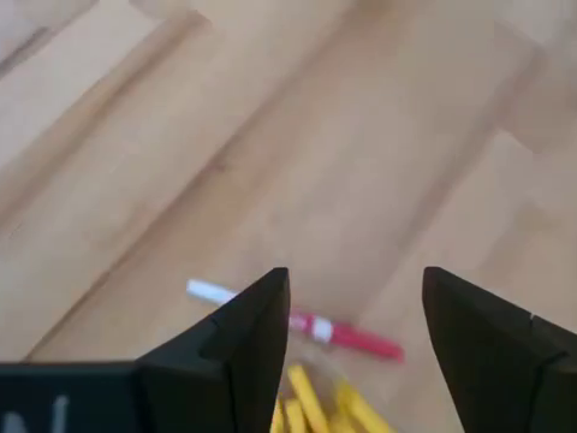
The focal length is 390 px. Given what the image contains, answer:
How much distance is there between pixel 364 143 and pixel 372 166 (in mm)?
17

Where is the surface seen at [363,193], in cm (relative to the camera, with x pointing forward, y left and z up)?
(26.1, -5.1, 1.6)

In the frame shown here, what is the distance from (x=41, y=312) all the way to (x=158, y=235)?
0.079 m

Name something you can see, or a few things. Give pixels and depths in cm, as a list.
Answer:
- red-and-white marker [328,330]: 23.7 cm

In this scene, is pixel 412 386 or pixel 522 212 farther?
pixel 522 212

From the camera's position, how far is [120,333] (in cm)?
24.1

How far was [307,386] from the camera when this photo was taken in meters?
0.229

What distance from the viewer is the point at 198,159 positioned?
0.262m

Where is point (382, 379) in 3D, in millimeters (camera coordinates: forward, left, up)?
(238, -59, -102)

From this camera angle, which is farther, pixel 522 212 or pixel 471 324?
pixel 522 212

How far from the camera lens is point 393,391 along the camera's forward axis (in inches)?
9.33

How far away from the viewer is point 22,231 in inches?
9.88

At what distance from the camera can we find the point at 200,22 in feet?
0.922

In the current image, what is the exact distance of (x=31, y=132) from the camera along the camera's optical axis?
0.863 feet

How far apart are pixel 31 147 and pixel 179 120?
92 mm

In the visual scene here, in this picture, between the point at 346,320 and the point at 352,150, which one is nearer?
the point at 346,320

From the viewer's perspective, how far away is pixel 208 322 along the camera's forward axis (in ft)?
0.244

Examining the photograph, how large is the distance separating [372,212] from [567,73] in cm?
19.4
